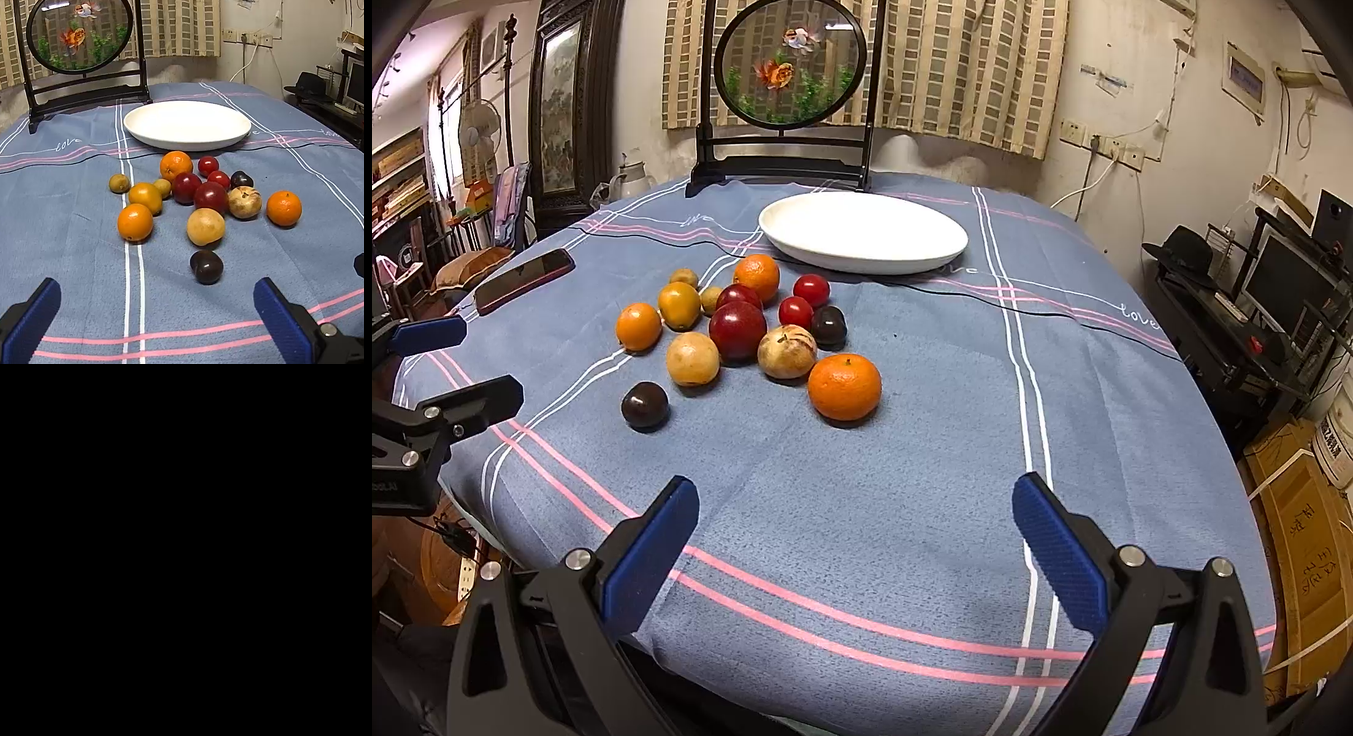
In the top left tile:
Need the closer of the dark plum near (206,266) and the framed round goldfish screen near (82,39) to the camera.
The dark plum.
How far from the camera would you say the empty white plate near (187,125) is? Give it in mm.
486 mm.
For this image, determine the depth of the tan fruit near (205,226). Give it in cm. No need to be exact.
22 cm.
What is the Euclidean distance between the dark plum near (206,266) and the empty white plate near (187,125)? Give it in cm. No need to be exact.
37 cm.
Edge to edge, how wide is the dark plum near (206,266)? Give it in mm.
28 mm.
